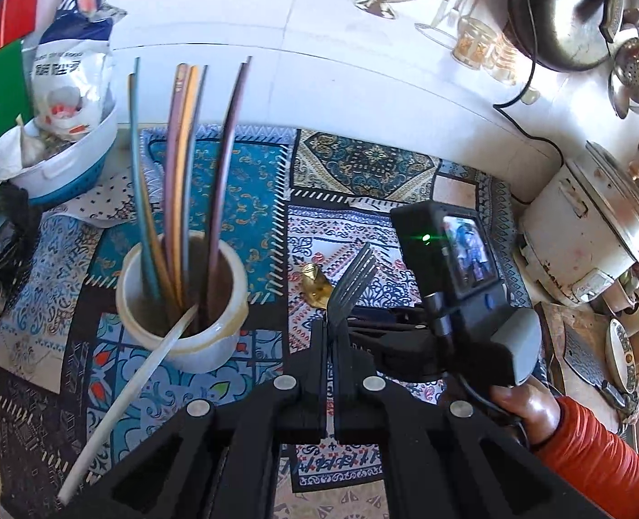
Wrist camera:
### What depth does the camera see the spot at pixel (x=226, y=399) at? Round it.
0.21 meters

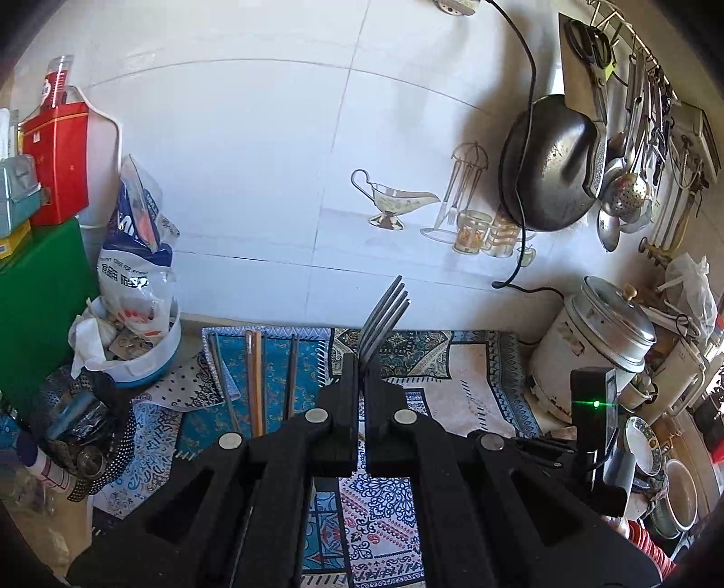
### What depth does the camera see the spot at pixel (x=289, y=97) at? Round it.
0.28 meters

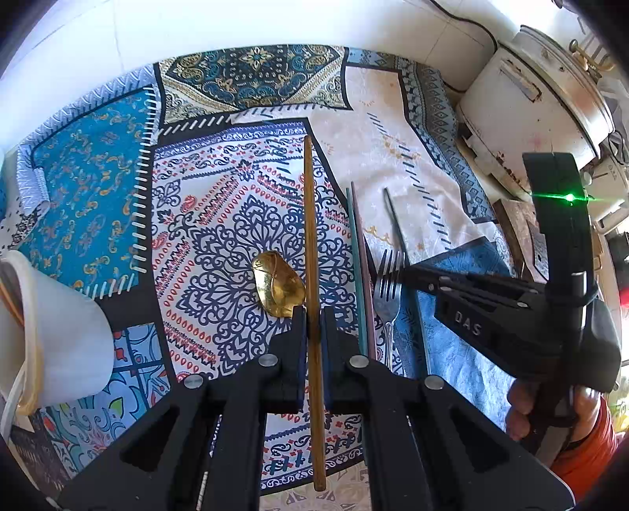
### What depth does the camera see the spot at pixel (x=291, y=429) at? Round it.
0.14 meters

